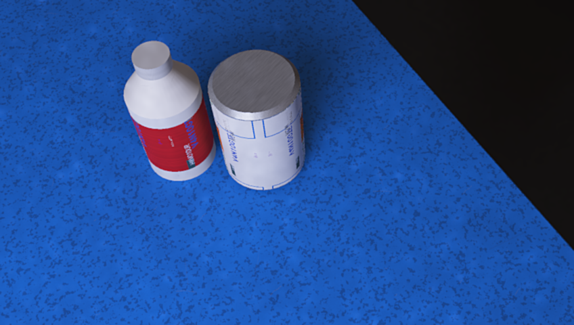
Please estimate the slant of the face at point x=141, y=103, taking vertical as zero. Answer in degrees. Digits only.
35
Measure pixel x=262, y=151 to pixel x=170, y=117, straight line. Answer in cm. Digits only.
8.0
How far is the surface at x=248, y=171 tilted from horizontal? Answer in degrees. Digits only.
90
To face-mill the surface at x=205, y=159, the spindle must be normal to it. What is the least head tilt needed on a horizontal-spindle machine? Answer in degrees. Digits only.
1
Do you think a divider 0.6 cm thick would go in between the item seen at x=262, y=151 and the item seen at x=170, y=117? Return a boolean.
true
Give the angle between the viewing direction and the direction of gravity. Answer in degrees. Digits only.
34
